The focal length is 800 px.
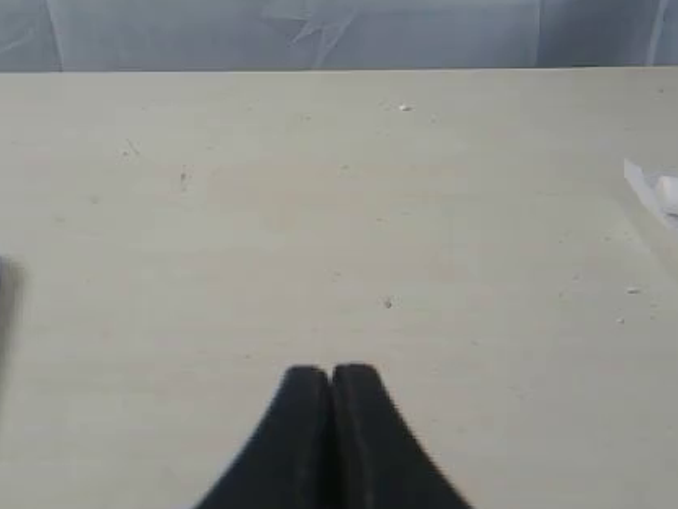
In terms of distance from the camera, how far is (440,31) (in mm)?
743

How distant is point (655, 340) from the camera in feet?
1.303

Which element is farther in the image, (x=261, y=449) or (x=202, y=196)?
(x=202, y=196)

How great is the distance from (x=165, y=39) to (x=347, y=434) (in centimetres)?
72.0

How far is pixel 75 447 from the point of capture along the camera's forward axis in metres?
0.341

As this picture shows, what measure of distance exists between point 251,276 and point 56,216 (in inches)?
5.46

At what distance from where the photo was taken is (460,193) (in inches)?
20.06

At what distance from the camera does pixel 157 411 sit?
14.05 inches

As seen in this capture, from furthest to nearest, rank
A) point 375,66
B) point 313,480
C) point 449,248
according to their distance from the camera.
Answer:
1. point 375,66
2. point 449,248
3. point 313,480

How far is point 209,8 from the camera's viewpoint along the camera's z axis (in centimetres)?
73.9

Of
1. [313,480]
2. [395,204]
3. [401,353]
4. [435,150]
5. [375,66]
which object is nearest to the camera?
[313,480]

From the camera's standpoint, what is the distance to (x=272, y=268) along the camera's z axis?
0.444 m

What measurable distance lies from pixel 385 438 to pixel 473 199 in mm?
421

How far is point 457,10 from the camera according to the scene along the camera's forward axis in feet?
2.395

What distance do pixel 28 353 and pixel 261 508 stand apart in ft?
1.113

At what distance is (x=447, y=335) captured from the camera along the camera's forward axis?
1.307 feet

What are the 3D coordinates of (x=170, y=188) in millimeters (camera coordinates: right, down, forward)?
(-109, -43, 515)

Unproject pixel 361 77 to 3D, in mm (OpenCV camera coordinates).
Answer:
(18, -148, 664)

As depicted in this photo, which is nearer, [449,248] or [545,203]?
[449,248]

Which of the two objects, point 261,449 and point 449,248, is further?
point 449,248

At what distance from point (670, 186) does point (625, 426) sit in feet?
0.619

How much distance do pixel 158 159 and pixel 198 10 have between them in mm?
252

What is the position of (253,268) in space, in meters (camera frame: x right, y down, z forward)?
(-0.047, 0.008, 0.444)
